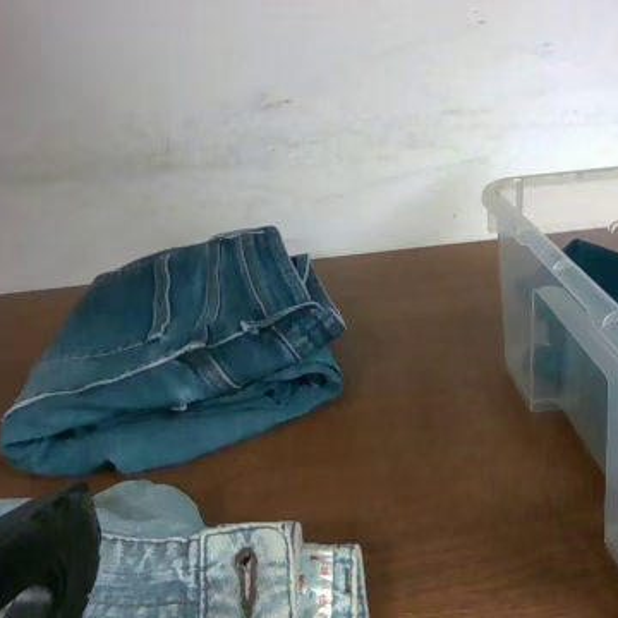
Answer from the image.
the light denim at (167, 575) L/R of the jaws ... Left.
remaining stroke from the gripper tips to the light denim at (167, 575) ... 9.6 centimetres.
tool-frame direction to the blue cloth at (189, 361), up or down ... Down.
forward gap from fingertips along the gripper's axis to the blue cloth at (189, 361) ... 24.7 centimetres.
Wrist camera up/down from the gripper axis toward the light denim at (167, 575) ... Down.
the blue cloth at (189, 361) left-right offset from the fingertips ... Left: 12.2 centimetres.
